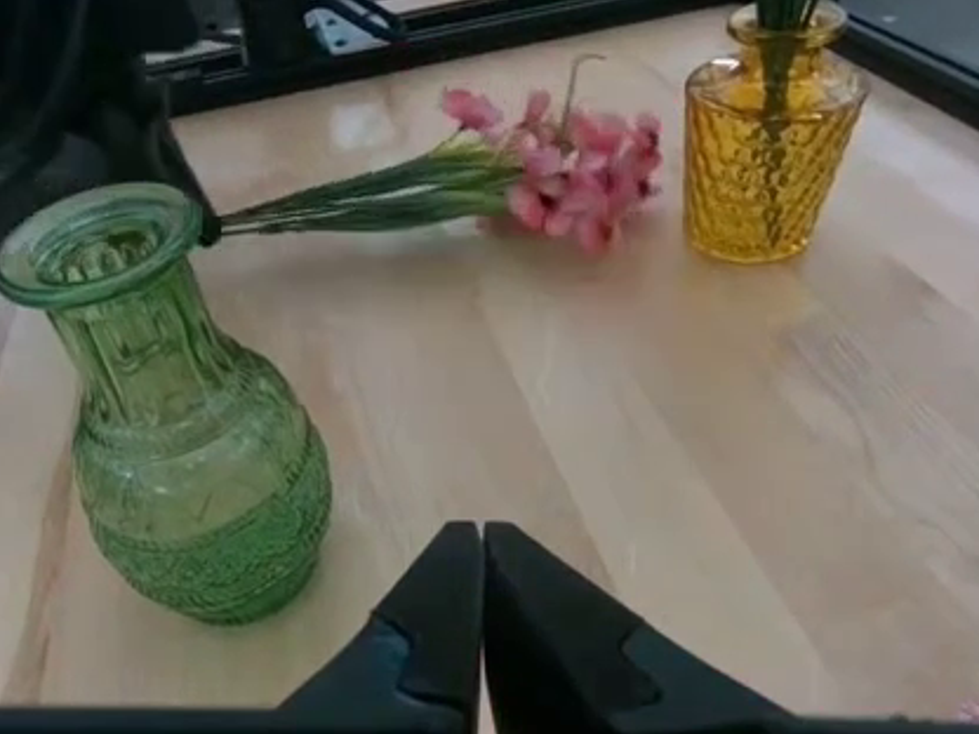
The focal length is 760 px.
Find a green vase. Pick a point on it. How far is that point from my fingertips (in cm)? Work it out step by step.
Where the fingertips would meet: pixel (486, 548), depth ≈ 10.9 cm
Green vase: pixel (203, 474), depth ≈ 20.4 cm
Forward = object depth − fingertip depth = 20.4 − 10.9 = 9.5 cm
Right of the fingertips ≈ -6.7 cm
Down from the fingertips ≈ -0.4 cm
Distance = √(forward² + right² + down²) = √(9.5² + (-6.7)² + (-0.4)²) = 11.6 cm
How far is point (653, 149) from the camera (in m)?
0.372
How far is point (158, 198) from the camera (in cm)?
18.8
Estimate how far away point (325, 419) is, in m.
0.318
